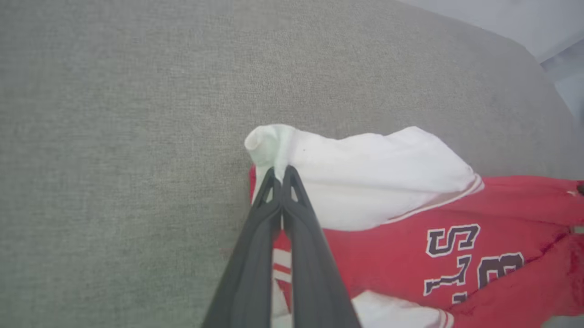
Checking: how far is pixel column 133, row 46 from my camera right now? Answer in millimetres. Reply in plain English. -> From the lens, pixel column 133, row 46 is about 185 millimetres away.
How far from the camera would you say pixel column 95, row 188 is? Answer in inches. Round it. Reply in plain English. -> Relative to the camera, pixel column 95, row 188 sits at a depth of 5 inches.
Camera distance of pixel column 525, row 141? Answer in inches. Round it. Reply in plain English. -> The depth of pixel column 525, row 141 is 12 inches.
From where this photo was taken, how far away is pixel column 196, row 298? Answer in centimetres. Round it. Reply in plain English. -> In camera coordinates, pixel column 196, row 298 has a depth of 14 centimetres.
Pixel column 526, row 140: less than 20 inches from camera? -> Yes
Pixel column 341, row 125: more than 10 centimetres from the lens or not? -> Yes
